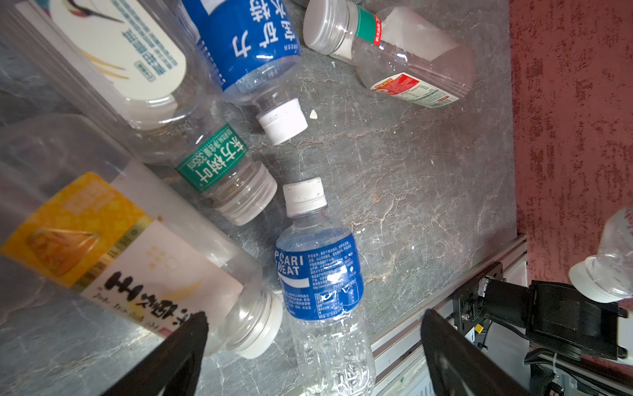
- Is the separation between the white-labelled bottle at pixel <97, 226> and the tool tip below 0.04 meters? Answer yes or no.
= no
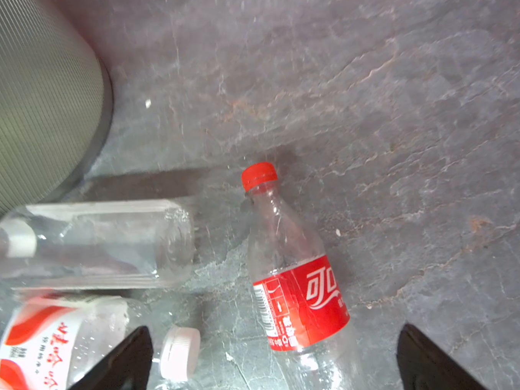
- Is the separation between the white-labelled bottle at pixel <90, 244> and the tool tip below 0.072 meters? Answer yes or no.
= no
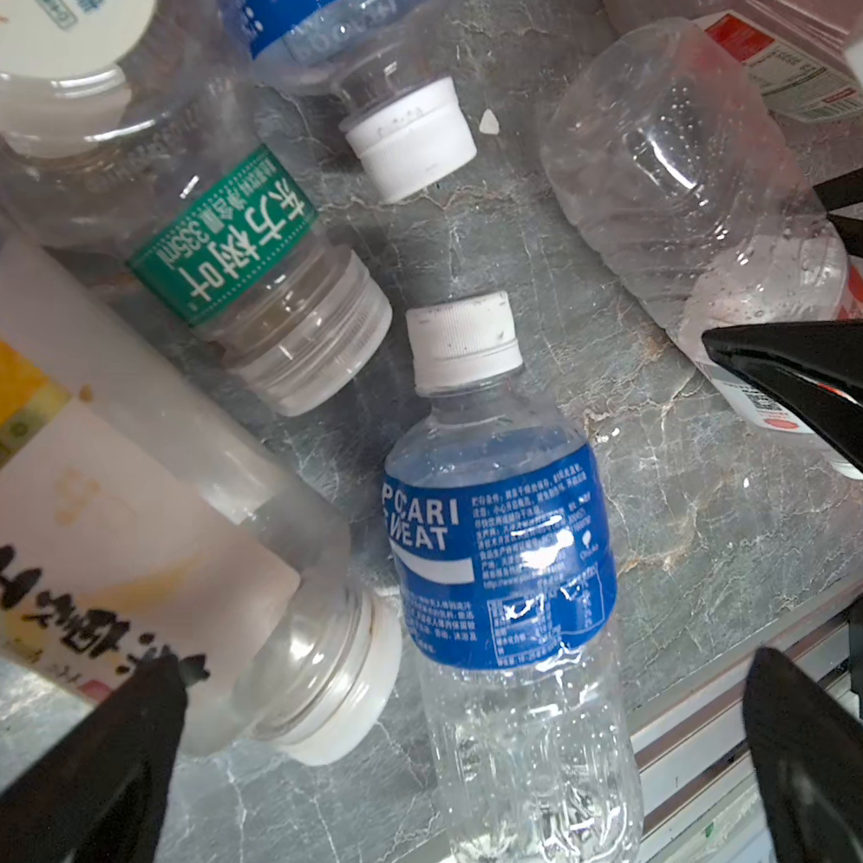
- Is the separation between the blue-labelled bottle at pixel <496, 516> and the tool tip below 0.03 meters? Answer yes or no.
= no
